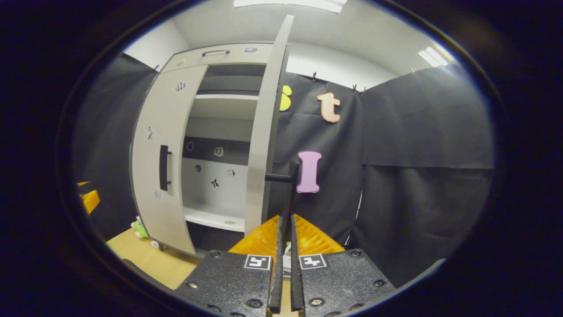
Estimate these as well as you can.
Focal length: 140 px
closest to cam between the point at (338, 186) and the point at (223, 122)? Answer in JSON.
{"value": "point at (223, 122)"}
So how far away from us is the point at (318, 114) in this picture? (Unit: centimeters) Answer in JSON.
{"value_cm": 96.7}
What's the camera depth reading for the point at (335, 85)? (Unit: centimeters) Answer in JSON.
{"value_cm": 99.0}
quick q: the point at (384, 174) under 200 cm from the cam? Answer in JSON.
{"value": true}
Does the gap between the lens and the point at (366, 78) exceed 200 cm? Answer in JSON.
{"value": false}
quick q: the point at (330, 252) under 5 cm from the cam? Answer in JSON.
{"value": false}
